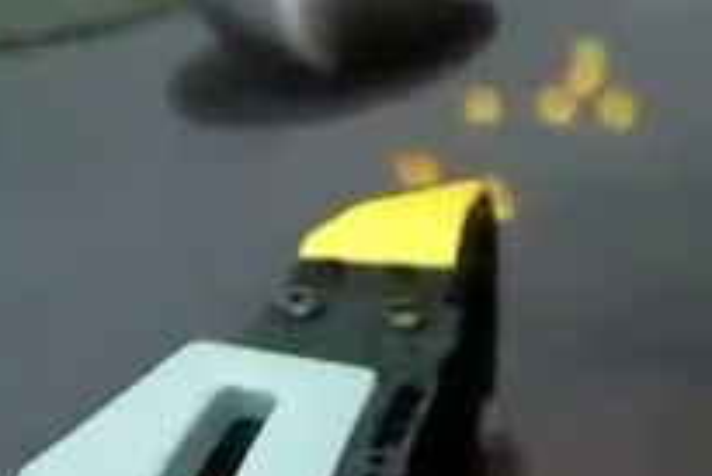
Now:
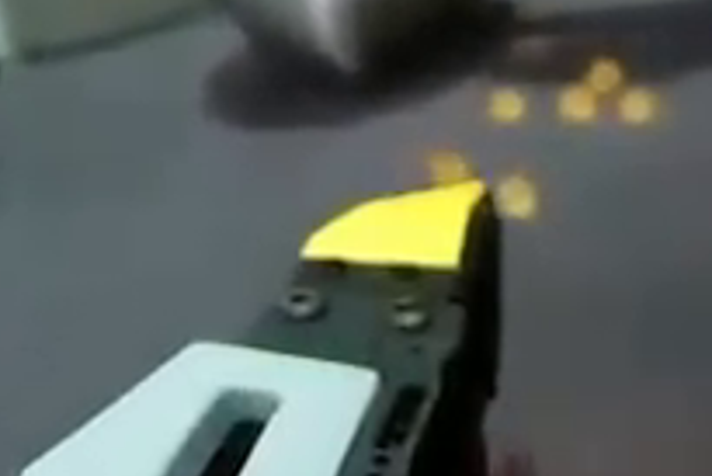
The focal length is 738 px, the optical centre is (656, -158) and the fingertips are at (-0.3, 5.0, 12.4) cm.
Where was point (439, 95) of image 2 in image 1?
[413, 93]
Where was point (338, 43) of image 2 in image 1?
[308, 38]
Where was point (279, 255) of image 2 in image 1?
[261, 252]
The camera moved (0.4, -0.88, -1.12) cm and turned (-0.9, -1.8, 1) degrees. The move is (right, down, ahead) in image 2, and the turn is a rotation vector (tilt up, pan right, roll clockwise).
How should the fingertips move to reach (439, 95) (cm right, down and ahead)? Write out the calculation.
Match in image 1: (413, 93)
Lens distortion: too large to triangulate
Depth by eye ≈ 34.7 cm
Right of the camera ≈ -11.0 cm
Down from the camera ≈ 12.8 cm
Offset = (right, down, depth) - fingertips = (-11.0, 12.8, 34.7) - (-0.3, 5.0, 12.4) = (-10.7, 7.8, 22.3) cm
Between the fingers? no
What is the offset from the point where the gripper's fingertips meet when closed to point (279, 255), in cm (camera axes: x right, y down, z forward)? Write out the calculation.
Match in image 1: (261, 252)
Lens distortion: too large to triangulate
Depth by eye ≈ 21.6 cm
Right of the camera ≈ -14.0 cm
Down from the camera ≈ 15.3 cm
Offset = (right, down, depth) - fingertips = (-14.0, 15.3, 21.6) - (-0.3, 5.0, 12.4) = (-13.7, 10.3, 9.2) cm
Between the fingers? no
